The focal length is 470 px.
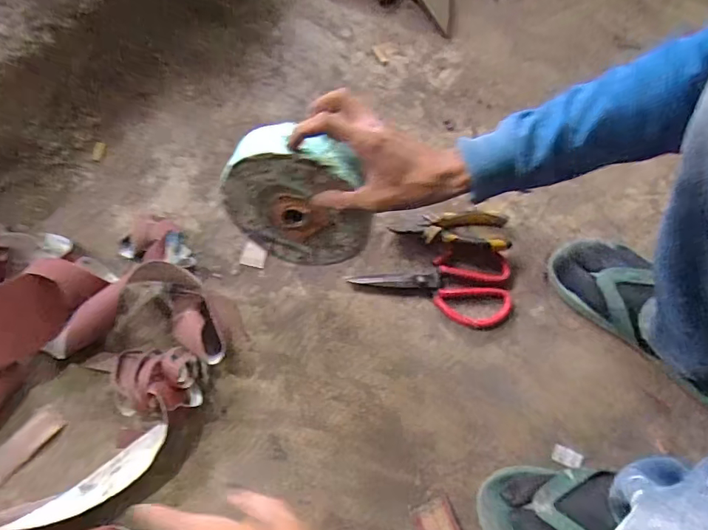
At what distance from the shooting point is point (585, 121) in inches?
15.26

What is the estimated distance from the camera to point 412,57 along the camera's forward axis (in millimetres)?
701

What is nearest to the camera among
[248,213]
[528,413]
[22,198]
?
[248,213]

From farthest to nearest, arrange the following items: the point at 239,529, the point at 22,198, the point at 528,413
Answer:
1. the point at 22,198
2. the point at 528,413
3. the point at 239,529

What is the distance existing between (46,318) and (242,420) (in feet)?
0.83

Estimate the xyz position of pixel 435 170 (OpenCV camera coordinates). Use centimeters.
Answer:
(7.1, -8.3, 41.0)

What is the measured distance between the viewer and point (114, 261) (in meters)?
0.61

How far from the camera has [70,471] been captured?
0.54 metres

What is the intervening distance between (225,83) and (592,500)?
2.247 feet

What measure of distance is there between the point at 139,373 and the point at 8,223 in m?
0.31

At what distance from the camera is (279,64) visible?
26.70 inches

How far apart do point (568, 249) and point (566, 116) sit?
0.25 metres

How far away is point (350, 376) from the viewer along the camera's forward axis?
56.8 centimetres

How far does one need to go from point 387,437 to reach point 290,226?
0.27 metres

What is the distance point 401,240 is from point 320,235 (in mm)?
144

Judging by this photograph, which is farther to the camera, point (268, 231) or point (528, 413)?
point (528, 413)

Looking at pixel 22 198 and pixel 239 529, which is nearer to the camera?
pixel 239 529

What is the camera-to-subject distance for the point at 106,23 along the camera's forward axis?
2.039 feet

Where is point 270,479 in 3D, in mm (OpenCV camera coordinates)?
(-95, 244, 536)

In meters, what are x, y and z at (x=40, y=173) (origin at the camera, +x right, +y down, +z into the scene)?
(-0.427, -0.124, 0.642)

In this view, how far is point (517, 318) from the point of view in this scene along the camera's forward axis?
58.1cm

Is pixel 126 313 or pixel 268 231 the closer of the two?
pixel 268 231

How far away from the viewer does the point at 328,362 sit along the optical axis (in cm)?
57.3
